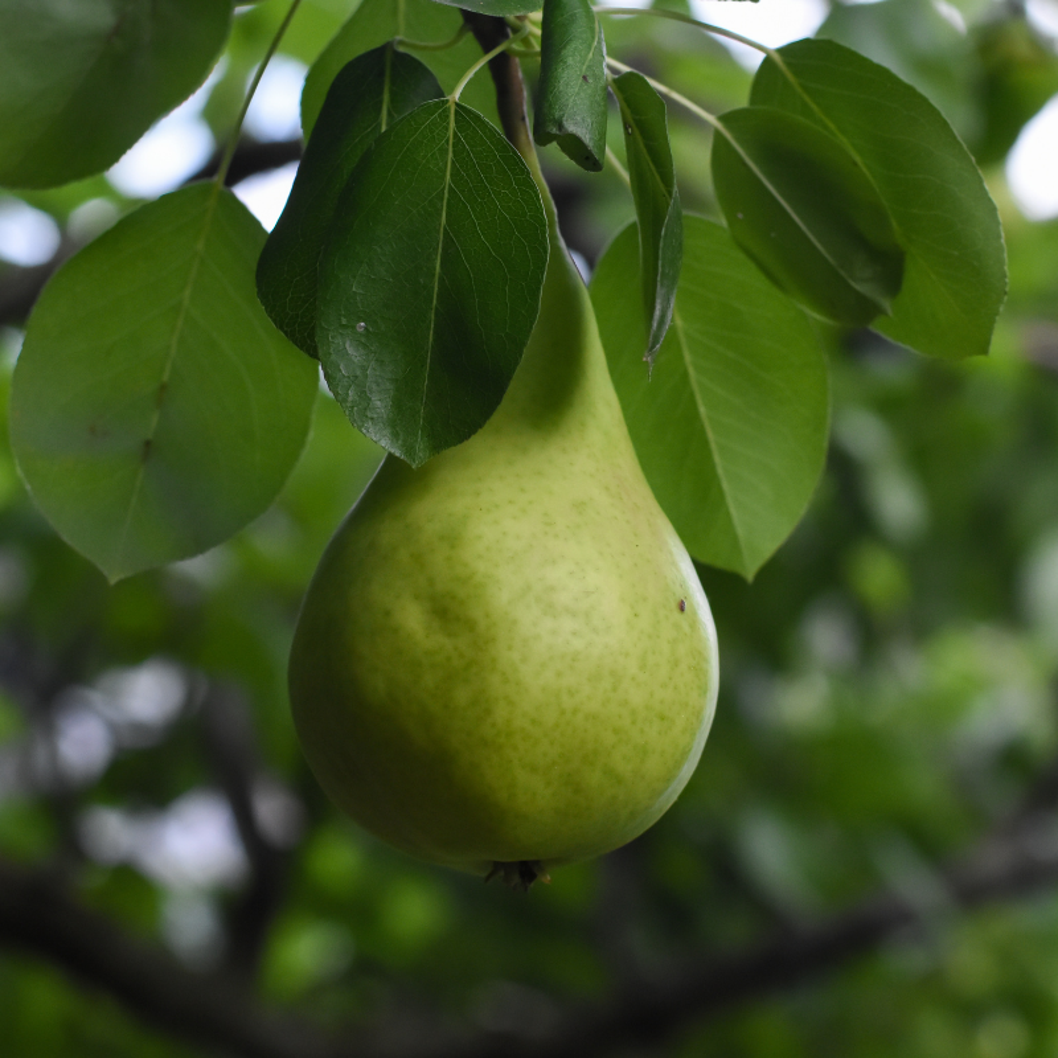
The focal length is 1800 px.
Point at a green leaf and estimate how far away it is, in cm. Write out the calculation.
Pixel: (158, 386)
Endpoints: (126, 573), (197, 184)
Size in the image = √((197 − 126)² + (573 − 184)²) = 395 px
True size ≈ 6.7 cm
Distance = focal length × true size ÷ size in the image = 1800 × 6.7 ÷ 395 = 30.5 cm
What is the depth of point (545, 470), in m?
0.275
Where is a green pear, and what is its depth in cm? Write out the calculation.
Pixel: (512, 631)
Endpoints: (464, 869), (560, 240)
Size in the image = √((560 − 464)² + (869 − 240)²) = 636 px
True size ≈ 9.2 cm
Distance = focal length × true size ÷ size in the image = 1800 × 9.2 ÷ 636 = 26.0 cm
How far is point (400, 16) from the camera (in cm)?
32.0
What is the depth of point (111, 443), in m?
0.302
